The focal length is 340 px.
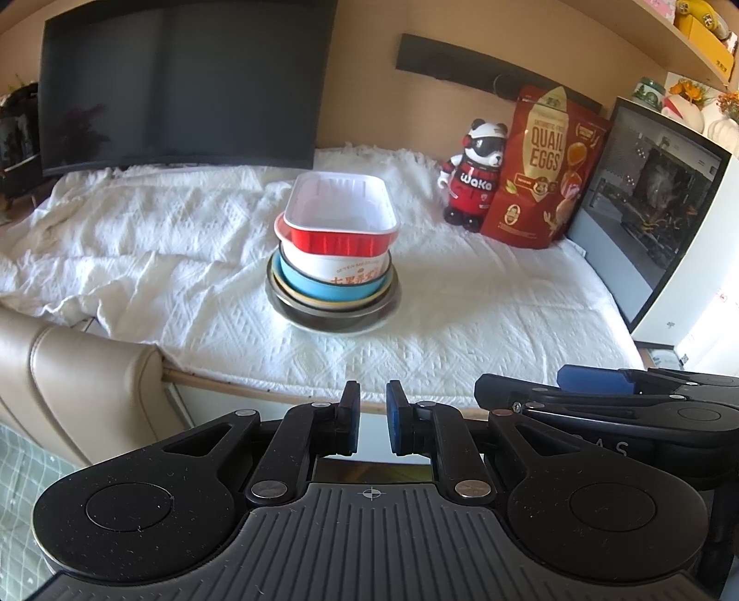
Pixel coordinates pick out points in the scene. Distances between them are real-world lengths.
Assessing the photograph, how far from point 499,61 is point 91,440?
957 mm

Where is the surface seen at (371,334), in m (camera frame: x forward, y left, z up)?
(0.465, 0.000, -0.037)

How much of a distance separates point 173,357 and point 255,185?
0.377 metres

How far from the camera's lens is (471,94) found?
0.633 meters

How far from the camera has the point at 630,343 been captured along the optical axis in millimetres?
525

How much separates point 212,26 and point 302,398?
65.6 cm

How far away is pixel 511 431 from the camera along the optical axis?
83 mm

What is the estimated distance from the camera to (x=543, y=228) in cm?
69.8

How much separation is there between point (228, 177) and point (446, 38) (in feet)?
1.728

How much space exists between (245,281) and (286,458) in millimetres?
442

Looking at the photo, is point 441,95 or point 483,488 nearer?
point 483,488

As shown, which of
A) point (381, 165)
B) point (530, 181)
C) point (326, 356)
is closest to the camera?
point (326, 356)

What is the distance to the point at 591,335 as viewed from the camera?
54.8 cm

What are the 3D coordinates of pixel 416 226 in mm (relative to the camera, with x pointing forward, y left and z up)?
(696, -92, 163)

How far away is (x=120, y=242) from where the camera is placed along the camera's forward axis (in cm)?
48.9

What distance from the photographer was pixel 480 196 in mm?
668

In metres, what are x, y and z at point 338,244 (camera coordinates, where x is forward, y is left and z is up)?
(0.336, 0.032, 0.060)

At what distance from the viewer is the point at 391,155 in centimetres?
71.6

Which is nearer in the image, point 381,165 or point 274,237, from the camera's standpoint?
point 274,237

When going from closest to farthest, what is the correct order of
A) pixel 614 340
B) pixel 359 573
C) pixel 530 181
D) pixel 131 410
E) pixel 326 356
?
1. pixel 359 573
2. pixel 131 410
3. pixel 326 356
4. pixel 614 340
5. pixel 530 181

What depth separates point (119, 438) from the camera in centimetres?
30.5

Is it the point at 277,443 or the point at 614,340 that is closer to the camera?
the point at 277,443

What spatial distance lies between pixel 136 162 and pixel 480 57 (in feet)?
2.491
